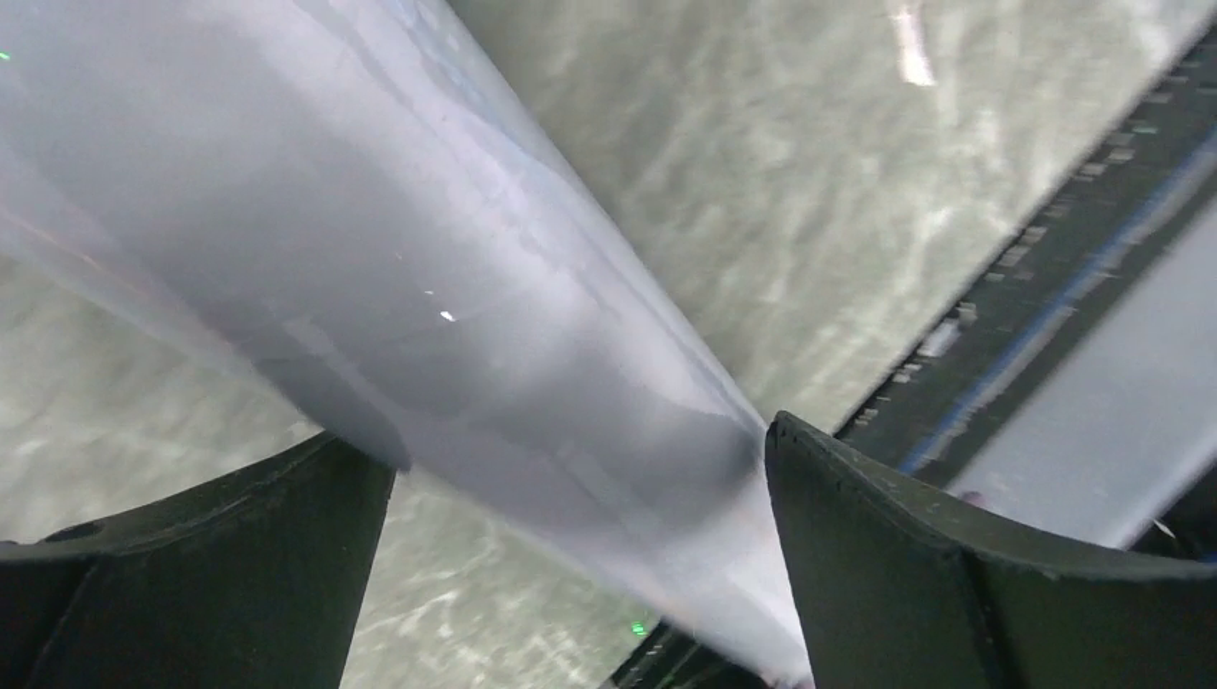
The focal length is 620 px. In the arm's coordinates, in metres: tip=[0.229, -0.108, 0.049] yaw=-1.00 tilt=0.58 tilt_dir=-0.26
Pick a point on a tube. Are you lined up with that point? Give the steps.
Tube: pixel (474, 330)
Going straight down, the gripper lands at: (581, 420)
Error right in the image ≈ -0.026 m
Error up in the image ≈ 0.034 m
Image right, in the arm's axes = (cos(yaw), sin(yaw)) = (cos(-1.00), sin(-1.00)) = (0.540, -0.841)
Image up, in the arm's axes = (-sin(yaw), cos(yaw)) = (0.841, 0.540)
Move = error right · image right + error up · image up = -0.026 · (0.540, -0.841) + 0.034 · (0.841, 0.540) = (0.015, 0.040) m
Goal = tip + move = (0.229, -0.108) + (0.015, 0.040) = (0.244, -0.068) m
Distance to move = √(0.015² + 0.040²) = 0.043 m
Lined up (within 0.02 m)? 0.043 ≥ 0.02, so no
